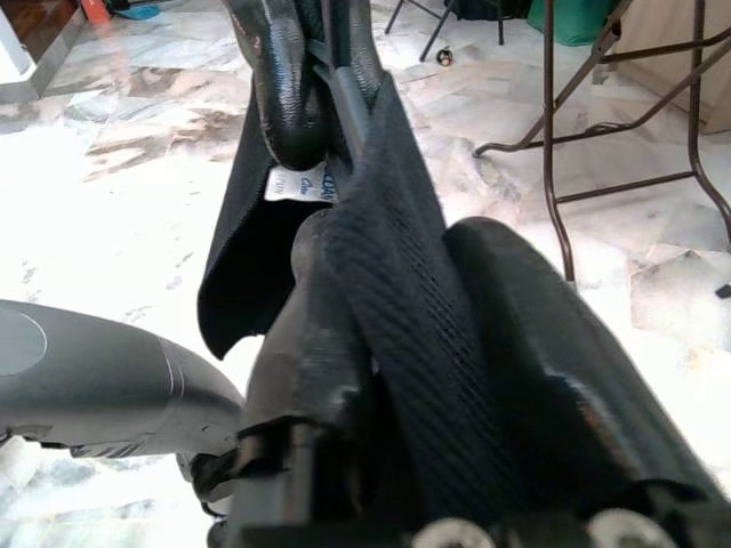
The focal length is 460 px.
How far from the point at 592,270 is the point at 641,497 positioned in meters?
1.244

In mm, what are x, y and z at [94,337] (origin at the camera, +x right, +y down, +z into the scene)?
(-187, 48, 315)

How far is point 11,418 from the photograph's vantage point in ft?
0.882

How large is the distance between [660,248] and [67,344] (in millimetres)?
1332

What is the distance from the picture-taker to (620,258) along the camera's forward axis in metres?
1.207

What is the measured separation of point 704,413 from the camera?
880mm

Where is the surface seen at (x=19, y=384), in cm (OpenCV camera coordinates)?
(-20.2, 6.7, 26.8)

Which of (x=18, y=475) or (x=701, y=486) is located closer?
(x=701, y=486)

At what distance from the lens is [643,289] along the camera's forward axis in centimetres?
111.7

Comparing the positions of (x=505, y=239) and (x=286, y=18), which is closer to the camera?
(x=505, y=239)

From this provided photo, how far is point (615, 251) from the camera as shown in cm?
123.3

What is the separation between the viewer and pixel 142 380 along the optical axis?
33.1cm

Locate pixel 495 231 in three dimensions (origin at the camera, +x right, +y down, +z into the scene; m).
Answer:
(0.022, -0.006, 0.081)

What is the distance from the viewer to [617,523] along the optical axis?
66mm

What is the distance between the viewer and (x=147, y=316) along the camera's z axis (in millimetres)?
1238

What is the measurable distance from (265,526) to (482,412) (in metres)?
0.035

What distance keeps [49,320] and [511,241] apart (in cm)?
32.6

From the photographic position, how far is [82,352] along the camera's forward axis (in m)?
0.301

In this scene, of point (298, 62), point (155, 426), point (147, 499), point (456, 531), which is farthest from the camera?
point (147, 499)

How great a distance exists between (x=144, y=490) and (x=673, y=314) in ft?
3.886

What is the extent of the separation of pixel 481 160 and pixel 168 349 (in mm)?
1459

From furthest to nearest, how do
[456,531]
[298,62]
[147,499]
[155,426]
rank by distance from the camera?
1. [147,499]
2. [155,426]
3. [298,62]
4. [456,531]
